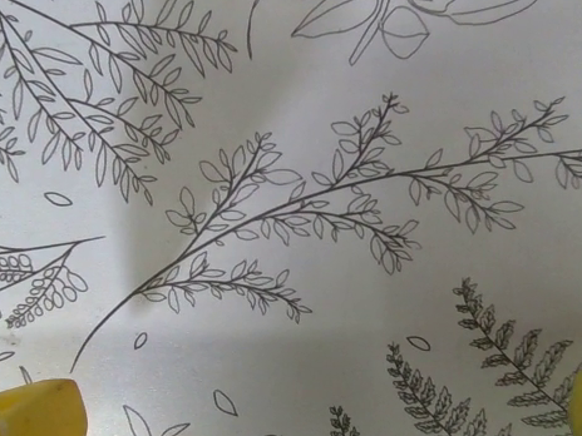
<question>Distance from pixel column 149, row 188 to pixel column 162, row 280, in inches?</question>
<answer>Around 0.8 inches.</answer>
<question>Find the distance between pixel column 253, row 40 and the camera. Report lengths in inches.</question>
<answer>That's 3.8 inches.</answer>
<question>At what distance from the camera does pixel column 149, row 188 appear, in inches?</question>
<answer>About 4.0 inches.</answer>
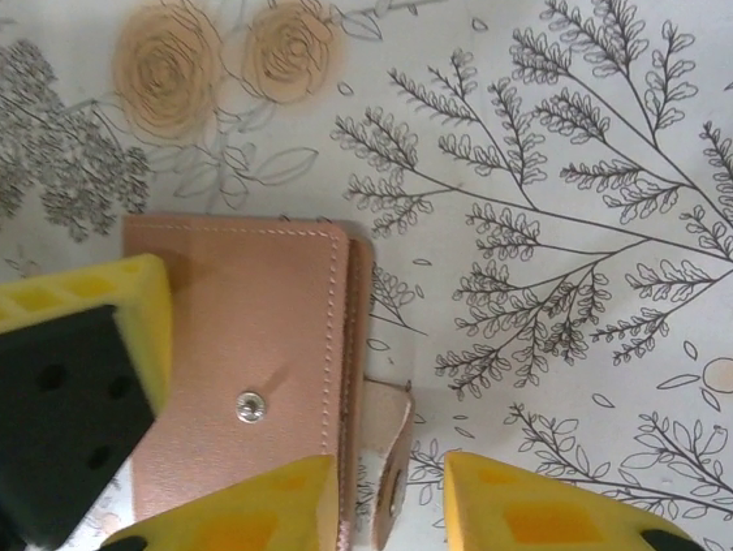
<question>Distance from pixel column 172, row 420 to pixel column 445, row 450, in inches?</question>
<answer>Around 3.3 inches.</answer>
<question>Find the distance between pixel column 551, row 438 and the camera. Report lengths in inches.</question>
<answer>That's 5.2 inches.</answer>
<question>At what distance from the camera does pixel column 445, row 450 appear, in inches?</question>
<answer>About 5.6 inches.</answer>
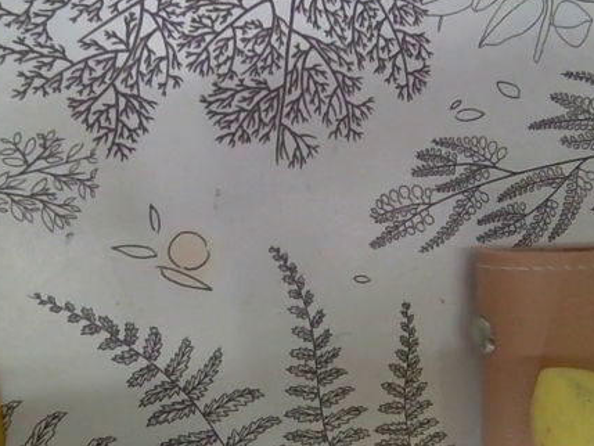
<question>Distance from pixel column 158, row 194 to pixel column 205, row 431, in inches?</question>
<answer>Around 1.8 inches.</answer>
<question>Find the distance between pixel column 438, row 104 and the camera. Report lengths in inches.</question>
<answer>That's 4.3 inches.</answer>
<question>At what distance from the camera does pixel column 248, row 326 appear, in inches?</question>
<answer>About 4.0 inches.</answer>
